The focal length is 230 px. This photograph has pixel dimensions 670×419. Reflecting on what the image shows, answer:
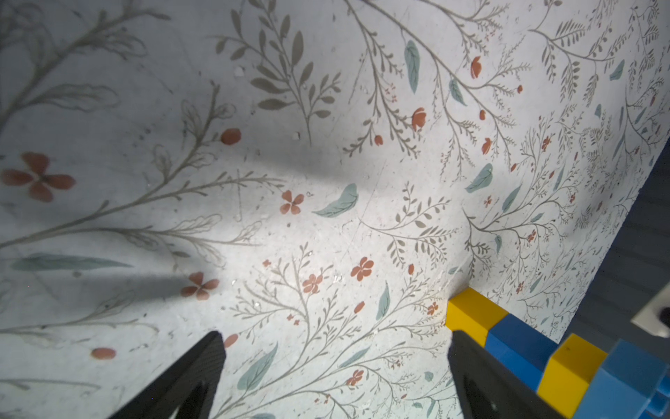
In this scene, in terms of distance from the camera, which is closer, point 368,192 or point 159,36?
point 159,36

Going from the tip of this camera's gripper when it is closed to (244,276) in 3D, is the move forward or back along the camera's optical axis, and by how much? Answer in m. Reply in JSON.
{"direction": "forward", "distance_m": 0.021}

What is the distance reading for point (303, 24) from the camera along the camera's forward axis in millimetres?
95

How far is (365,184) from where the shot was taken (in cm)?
13.5

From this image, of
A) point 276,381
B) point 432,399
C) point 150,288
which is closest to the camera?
point 150,288

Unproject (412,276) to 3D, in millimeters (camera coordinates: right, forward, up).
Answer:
(61, 184, -49)

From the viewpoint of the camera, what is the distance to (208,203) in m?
0.099

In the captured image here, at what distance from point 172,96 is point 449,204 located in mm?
178

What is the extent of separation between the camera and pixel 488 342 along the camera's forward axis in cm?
19.3

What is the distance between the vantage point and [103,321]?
9.3cm

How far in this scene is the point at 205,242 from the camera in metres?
0.102

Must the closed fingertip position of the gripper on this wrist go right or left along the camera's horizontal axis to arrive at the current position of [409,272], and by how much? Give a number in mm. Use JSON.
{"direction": "right", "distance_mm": 58}

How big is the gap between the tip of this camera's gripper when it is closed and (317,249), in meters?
0.048

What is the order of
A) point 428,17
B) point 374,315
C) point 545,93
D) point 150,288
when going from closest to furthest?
point 150,288
point 428,17
point 374,315
point 545,93

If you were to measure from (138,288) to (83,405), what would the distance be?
5.4 centimetres

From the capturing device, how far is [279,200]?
0.371 feet

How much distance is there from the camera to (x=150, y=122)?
0.082 metres

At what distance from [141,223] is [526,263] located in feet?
1.240

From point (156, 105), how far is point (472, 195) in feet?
0.676

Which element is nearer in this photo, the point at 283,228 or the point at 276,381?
the point at 283,228

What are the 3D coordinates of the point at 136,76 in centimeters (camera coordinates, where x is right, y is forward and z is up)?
(-6.5, 7.7, 4.1)

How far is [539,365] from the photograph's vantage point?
166 millimetres

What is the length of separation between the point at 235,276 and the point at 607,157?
47.0 cm

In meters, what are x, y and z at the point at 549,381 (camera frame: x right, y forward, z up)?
(0.146, 0.159, -0.109)

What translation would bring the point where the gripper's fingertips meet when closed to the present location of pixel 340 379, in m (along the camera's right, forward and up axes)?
(0.004, 0.084, -0.071)

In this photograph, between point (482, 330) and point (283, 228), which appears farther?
point (482, 330)

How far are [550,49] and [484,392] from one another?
9.22 inches
